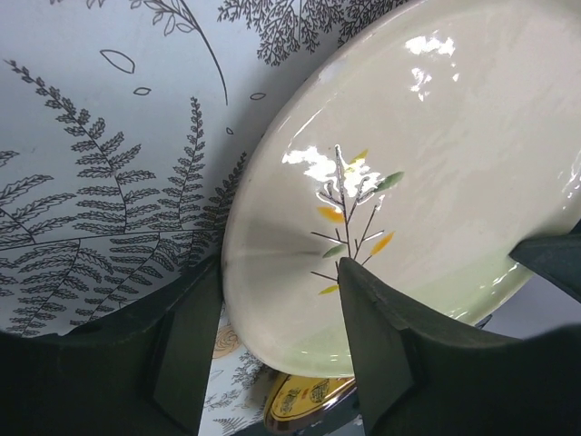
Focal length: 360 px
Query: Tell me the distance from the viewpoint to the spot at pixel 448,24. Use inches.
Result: 4.8 in from the camera.
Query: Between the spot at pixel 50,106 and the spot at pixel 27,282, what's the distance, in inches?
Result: 2.2 in or so.
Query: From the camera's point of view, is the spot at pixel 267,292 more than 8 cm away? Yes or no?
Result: Yes.
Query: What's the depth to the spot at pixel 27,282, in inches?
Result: Its depth is about 4.2 in.
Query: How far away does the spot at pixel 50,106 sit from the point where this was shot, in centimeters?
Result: Roughly 8.5 cm from the viewpoint.
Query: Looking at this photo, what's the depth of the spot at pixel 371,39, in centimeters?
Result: Looks like 11.4 cm.
